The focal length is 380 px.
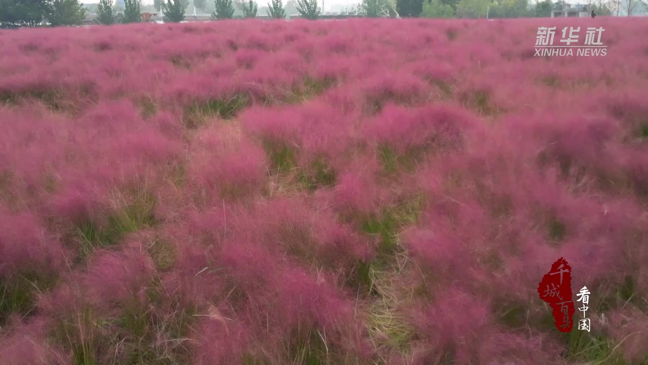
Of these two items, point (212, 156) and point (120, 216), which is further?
point (212, 156)

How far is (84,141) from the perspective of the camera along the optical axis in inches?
122

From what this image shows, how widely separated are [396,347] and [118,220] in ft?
5.42

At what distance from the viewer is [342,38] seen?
7.64 metres

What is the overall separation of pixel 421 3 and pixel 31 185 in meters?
28.5

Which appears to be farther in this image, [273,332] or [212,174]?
[212,174]

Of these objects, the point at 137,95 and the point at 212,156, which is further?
the point at 137,95

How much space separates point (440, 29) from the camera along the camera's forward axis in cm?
895

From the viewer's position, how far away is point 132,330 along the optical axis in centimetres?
150

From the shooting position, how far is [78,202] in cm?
217

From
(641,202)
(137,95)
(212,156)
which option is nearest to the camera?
(641,202)

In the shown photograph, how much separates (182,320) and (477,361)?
109cm

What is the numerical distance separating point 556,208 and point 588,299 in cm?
58

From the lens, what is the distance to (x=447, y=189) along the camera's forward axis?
2219 mm

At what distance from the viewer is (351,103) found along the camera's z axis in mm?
4008

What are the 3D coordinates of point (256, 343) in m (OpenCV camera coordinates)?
(-0.24, 0.57, 1.36)

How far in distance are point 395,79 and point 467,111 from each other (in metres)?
1.25

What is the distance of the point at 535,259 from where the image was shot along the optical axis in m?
1.57

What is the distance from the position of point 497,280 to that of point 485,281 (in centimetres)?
4

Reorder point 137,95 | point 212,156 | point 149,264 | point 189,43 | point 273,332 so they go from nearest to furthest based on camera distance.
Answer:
point 273,332 < point 149,264 < point 212,156 < point 137,95 < point 189,43

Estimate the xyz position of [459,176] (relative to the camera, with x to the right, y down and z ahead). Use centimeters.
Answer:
(84, -4, 237)

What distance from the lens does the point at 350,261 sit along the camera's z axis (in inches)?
70.7

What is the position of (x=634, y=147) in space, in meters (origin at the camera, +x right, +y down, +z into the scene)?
(2.18, -0.25, 2.69)
